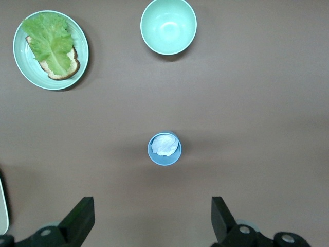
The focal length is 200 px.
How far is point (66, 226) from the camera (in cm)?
11.4
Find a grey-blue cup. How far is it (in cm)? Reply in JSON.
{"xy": [165, 148], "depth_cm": 52.9}
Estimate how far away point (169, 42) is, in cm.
52.1
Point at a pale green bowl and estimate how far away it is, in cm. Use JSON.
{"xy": [169, 25], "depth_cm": 51.6}
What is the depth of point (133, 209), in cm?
59.8
